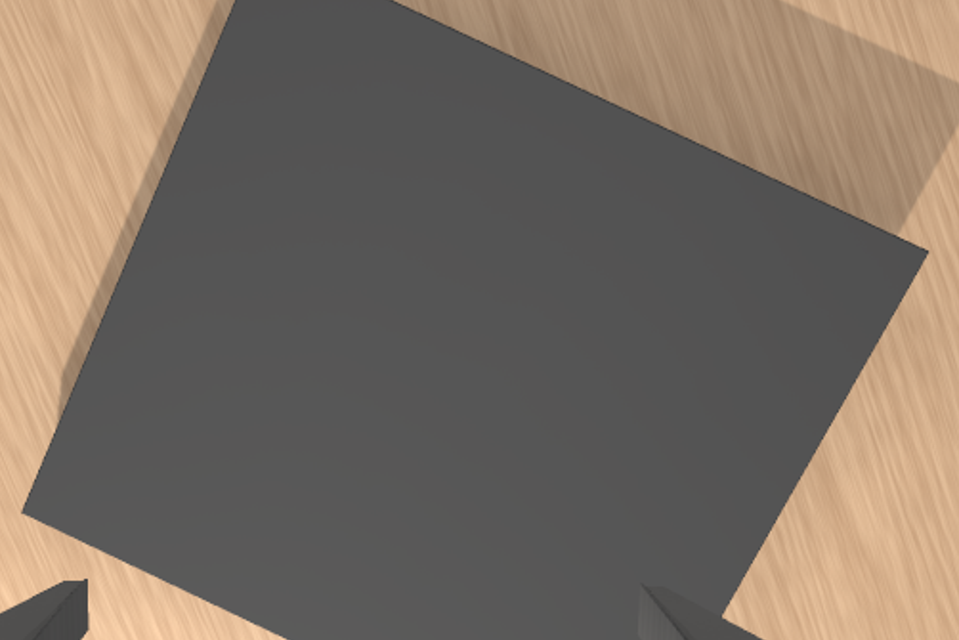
Give me the side offset to the box near (453, 352), measured from the fingertips. Tell me briefly.
Maybe 3 cm right.
Give me the side offset to the spot at (111, 365), measured from the fingertips. Tell me briefly.
Maybe 9 cm left.
Along the gripper's pointing direction, would the box near (453, 352) lie beyond a 5 cm advance? Write 1 for yes and 0 for no.
1
